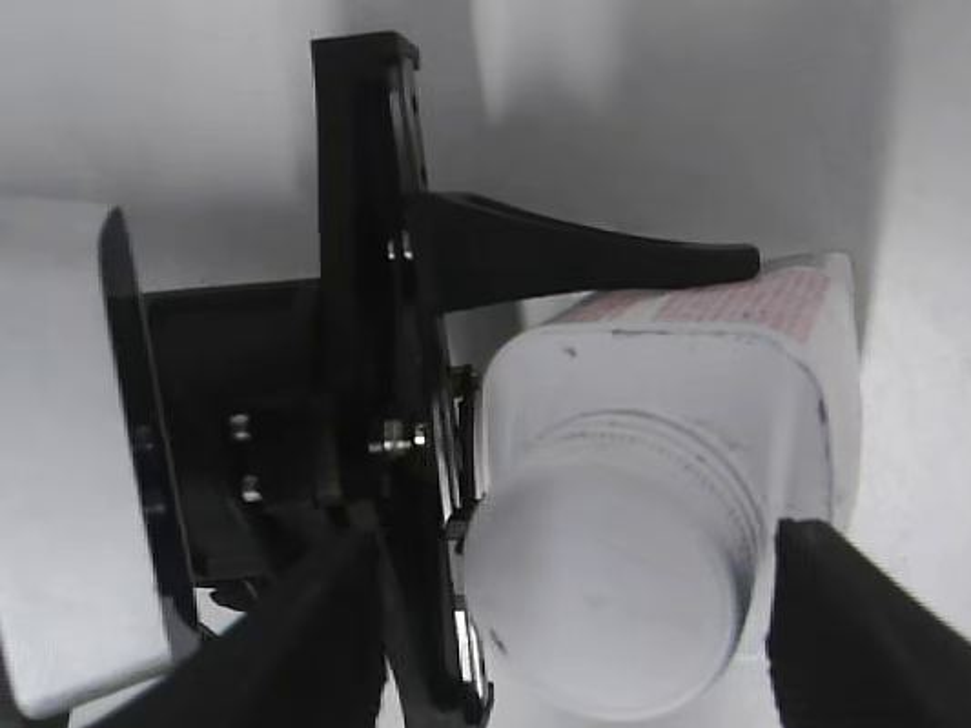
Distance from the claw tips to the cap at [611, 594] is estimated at 0.4 centimetres.
